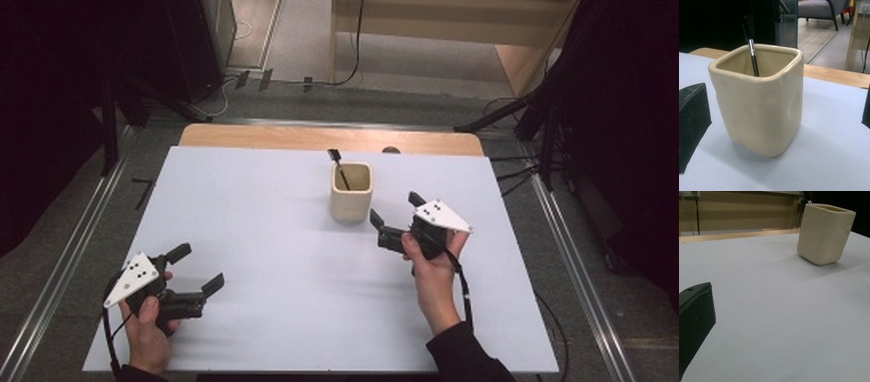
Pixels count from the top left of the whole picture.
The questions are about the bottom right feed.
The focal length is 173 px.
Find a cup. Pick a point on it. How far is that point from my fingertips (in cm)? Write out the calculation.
Where the fingertips would meet: pixel (797, 296), depth ≈ 11.2 cm
Cup: pixel (825, 234), depth ≈ 31.7 cm
Ahead = object depth − fingertip depth = 31.7 − 11.2 = 20.5 cm
Right of the fingertips ≈ 7.2 cm
Down from the fingertips ≈ -10.2 cm
Straight-line distance = √(ahead² + right² + down²) = √(20.5² + 7.2² + (-10.2)²) = 24.0 cm
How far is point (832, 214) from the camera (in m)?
0.299
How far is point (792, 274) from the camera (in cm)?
31.4
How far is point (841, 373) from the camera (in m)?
0.163
